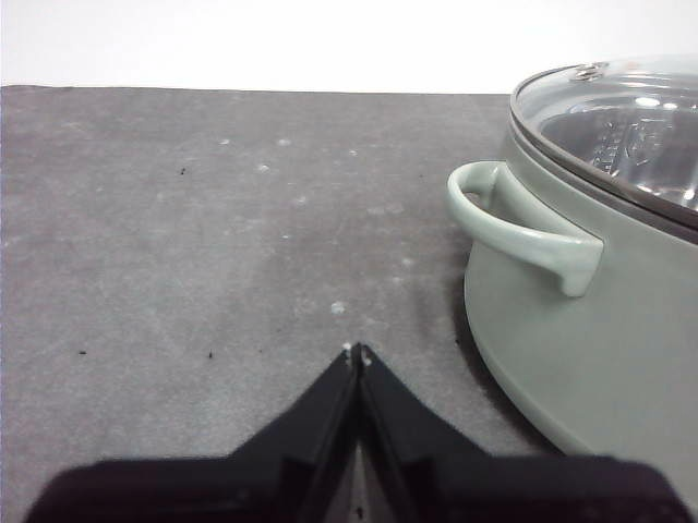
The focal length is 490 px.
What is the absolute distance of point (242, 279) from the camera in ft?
1.140

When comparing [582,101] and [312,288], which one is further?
[312,288]

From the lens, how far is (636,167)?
0.325 meters

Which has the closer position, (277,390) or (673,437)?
(673,437)

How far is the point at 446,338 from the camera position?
0.306m

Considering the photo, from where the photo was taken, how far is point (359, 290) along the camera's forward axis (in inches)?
13.49

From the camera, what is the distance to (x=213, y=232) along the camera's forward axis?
1.300ft

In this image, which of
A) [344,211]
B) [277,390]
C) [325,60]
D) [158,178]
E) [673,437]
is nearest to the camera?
[673,437]

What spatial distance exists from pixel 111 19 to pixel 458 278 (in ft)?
1.938

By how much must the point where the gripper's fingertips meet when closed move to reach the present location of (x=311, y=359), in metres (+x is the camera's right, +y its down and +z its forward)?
(-0.028, 0.027, 0.165)

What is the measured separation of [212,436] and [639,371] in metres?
0.190

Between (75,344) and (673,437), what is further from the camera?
(75,344)

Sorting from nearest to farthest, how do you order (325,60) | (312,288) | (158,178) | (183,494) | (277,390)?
(183,494), (277,390), (312,288), (158,178), (325,60)

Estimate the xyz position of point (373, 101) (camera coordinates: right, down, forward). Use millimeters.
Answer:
(22, -224, 691)

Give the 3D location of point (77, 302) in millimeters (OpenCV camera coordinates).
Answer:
(-180, 26, 321)

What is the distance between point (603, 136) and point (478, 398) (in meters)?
0.180

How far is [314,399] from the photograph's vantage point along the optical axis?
0.322ft

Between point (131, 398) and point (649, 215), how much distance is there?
250 millimetres

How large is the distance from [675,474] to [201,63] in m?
0.705

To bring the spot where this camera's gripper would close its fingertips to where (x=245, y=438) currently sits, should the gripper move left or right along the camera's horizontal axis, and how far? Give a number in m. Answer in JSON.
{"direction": "left", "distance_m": 0.056}

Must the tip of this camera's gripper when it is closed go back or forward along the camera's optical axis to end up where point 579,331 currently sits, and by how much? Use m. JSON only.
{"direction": "forward", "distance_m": 0.068}

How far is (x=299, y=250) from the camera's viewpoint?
38.1 centimetres

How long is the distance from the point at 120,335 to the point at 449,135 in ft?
1.421

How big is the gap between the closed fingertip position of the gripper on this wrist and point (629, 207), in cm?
10.9

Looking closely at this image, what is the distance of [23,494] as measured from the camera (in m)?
0.217

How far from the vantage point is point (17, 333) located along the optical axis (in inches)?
11.64

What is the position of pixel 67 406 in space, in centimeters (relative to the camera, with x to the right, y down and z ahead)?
(-14.9, 7.4, 25.5)
